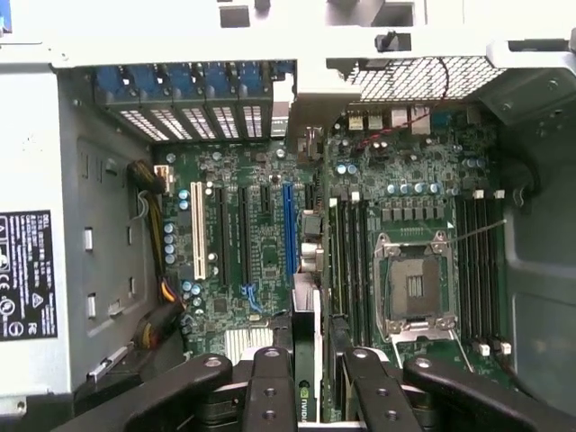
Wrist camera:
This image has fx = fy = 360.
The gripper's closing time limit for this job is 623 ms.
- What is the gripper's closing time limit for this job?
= The gripper's closing time limit is 623 ms.
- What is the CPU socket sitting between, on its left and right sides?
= Black memory slots
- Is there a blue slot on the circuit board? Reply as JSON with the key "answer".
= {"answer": "yes"}
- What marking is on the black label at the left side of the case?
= White text and symbols
- For this image, determine the depth of pixel 133,179. (Unit: cm) Round it.
= 28
- As seen in the photo, which lies farther from the camera: the point at 36,270 or pixel 141,411?
= point at 36,270
- Which lies at the greater depth: pixel 545,85 or the motherboard at 261,260?
= motherboard at 261,260
